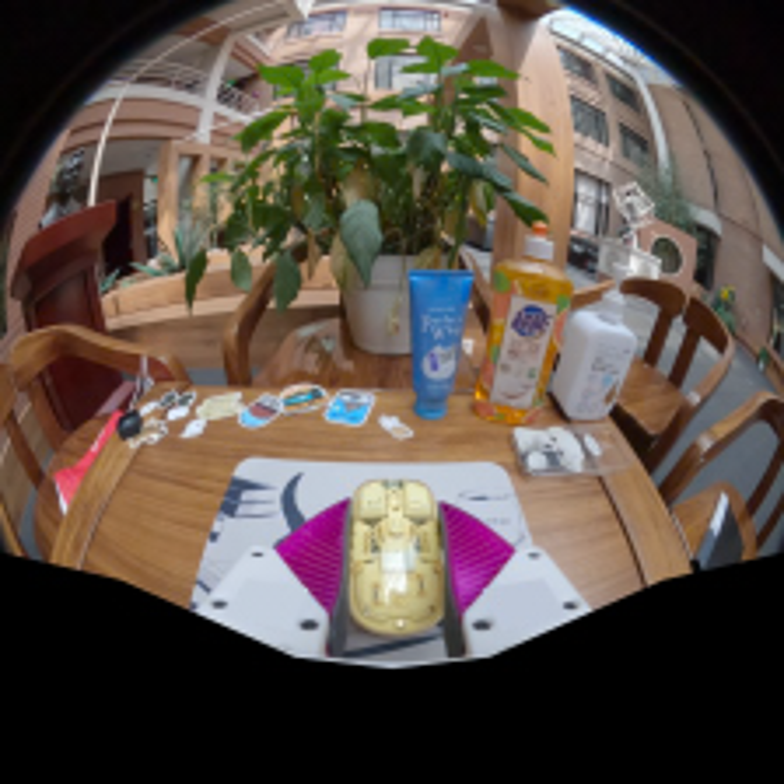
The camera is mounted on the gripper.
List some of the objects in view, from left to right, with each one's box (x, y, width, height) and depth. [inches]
1. sticker: [126, 420, 42, 28], 11.4 in
2. sticker: [158, 392, 20, 18], 13.5 in
3. sticker: [182, 420, 24, 18], 12.0 in
4. sticker: [196, 392, 49, 28], 13.4 in
5. wooden chair: [224, 262, 266, 130], 32.8 in
6. sticker: [238, 396, 46, 34], 13.4 in
7. sticker: [280, 385, 49, 28], 14.4 in
8. sticker: [326, 388, 48, 39], 13.9 in
9. sticker: [378, 416, 35, 25], 13.0 in
10. blue squeeze tube: [410, 270, 62, 150], 10.6 in
11. orange liquid soap bottle: [472, 224, 102, 200], 10.0 in
12. clear plastic bag: [511, 424, 115, 52], 11.1 in
13. white pump bottle: [553, 266, 84, 154], 11.5 in

